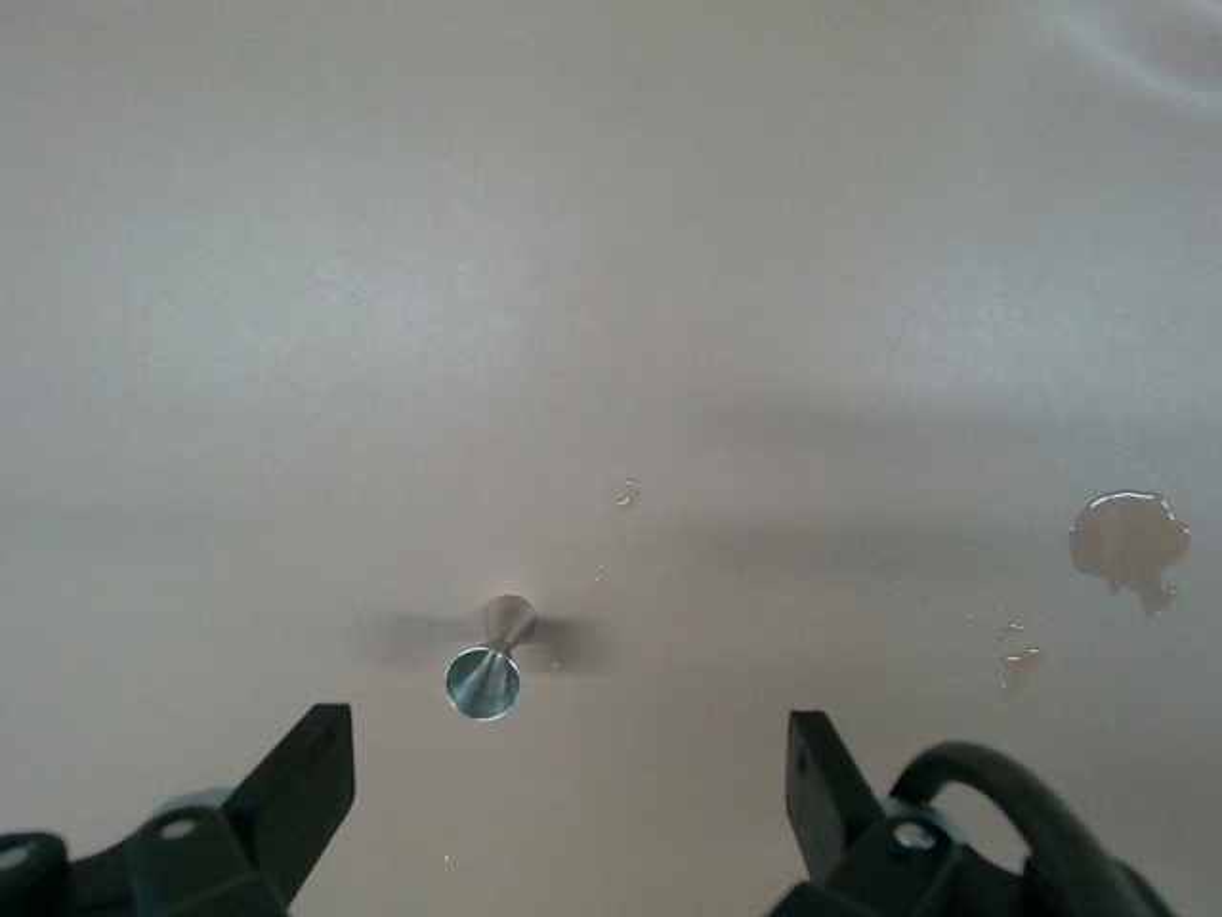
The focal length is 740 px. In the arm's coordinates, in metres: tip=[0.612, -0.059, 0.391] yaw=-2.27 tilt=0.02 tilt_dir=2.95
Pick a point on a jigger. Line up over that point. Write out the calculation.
Jigger: at (485, 667)
Going straight down, the gripper lands at: (598, 492)
Offset right in the picture ~ -0.075 m
Offset up in the picture ~ -0.101 m
Picture right, in the arm's axes = (cos(yaw), sin(yaw)) = (cos(-2.27), sin(-2.27)) = (-0.644, -0.765)
Picture up, in the arm's axes = (-sin(yaw), cos(yaw)) = (0.765, -0.644)
Move = offset right * picture right + offset up * picture up = -0.075 * (-0.644, -0.765) + (-0.101) * (0.765, -0.644) = (-0.029, 0.122) m
Target = tip + move = (0.612, -0.059) + (-0.029, 0.122) = (0.583, 0.063) m
Length of the move = sqrt((-0.029)**2 + 0.122**2) = 0.125 m
Lined up already (within 0.02 m)? 0.125 >= 0.02, so no
